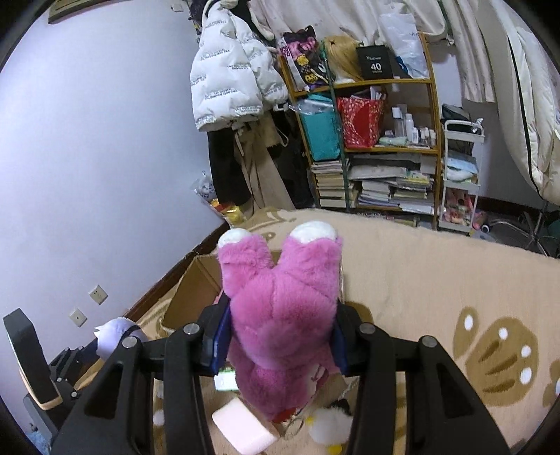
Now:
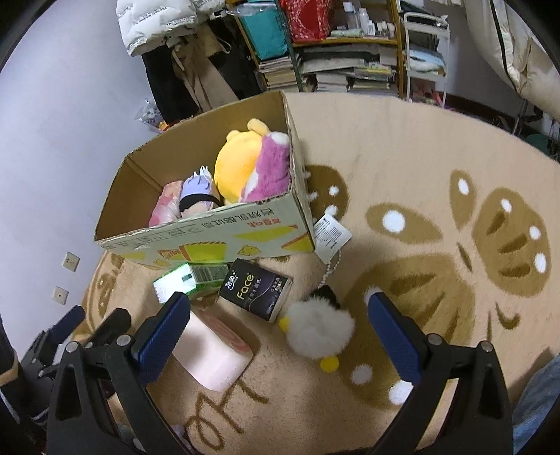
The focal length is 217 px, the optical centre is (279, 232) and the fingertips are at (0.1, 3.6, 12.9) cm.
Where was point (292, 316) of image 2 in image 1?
[315, 416]
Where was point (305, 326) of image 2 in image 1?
[323, 423]
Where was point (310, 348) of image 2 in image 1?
[324, 438]
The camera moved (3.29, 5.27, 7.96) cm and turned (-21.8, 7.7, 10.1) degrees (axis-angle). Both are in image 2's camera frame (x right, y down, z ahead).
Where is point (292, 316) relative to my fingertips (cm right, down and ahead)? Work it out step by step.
In image 1: (315, 416)
Lens distortion: too large to triangulate
Estimated depth ≈ 16.4 cm
Right of the camera ≈ 1.1 cm
Down from the camera ≈ 6.7 cm
Offset = (right, down, depth) - fingertips = (1.1, 6.7, 16.4) - (0.1, 3.6, 12.9) = (1.0, 3.1, 3.5) cm
Between the fingers? no
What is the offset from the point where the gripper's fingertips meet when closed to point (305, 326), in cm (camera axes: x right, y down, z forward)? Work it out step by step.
In image 1: (323, 423)
Lens distortion: too large to triangulate
Estimated depth ≈ 15.7 cm
Right of the camera ≈ 2.1 cm
Down from the camera ≈ 7.3 cm
Offset = (right, down, depth) - fingertips = (2.1, 7.3, 15.7) - (0.1, 3.6, 12.9) = (2.0, 3.7, 2.8) cm
Between the fingers? no
